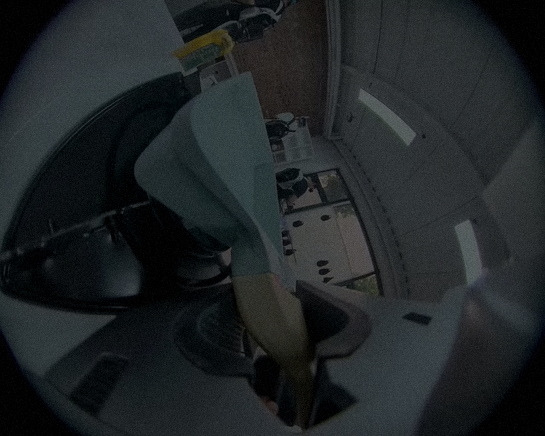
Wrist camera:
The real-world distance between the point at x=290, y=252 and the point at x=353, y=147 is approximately 305 cm.
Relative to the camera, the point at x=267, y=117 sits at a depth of 275 cm.
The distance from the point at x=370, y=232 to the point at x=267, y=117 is 368 cm.
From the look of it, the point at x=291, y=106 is 257 cm from the camera.
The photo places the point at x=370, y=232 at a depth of 241 cm.
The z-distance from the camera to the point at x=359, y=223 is 269 cm.
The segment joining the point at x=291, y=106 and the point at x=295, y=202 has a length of 243 cm.
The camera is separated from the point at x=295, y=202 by 312 cm.
